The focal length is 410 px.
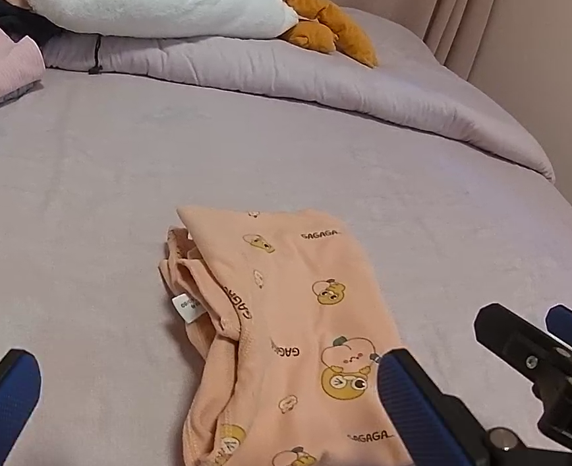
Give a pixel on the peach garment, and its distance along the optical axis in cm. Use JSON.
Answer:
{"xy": [278, 355], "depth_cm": 25.0}

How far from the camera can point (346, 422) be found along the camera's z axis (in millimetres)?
239

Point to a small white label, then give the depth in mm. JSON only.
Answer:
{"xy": [184, 308], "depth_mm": 270}

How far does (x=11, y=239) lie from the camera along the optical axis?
284 mm

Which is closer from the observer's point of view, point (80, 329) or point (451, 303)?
point (80, 329)

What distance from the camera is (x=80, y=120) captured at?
1.514 feet

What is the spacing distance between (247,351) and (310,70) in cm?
57.6

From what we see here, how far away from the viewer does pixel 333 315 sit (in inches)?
11.72

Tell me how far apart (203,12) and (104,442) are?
2.055 ft

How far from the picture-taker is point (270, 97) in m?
0.680

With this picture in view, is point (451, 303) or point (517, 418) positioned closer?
point (517, 418)

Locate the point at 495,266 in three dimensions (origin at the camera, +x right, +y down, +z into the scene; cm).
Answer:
(28.2, 4.2, 48.7)

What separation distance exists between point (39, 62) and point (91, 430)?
1.686 feet

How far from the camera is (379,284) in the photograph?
0.387 meters

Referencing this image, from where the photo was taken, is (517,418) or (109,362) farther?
(517,418)

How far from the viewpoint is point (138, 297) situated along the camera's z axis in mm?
287

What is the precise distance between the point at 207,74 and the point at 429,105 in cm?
44.1

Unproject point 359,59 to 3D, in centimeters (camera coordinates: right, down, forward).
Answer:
(18.5, -40.1, 88.0)

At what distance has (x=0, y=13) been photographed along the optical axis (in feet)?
1.518
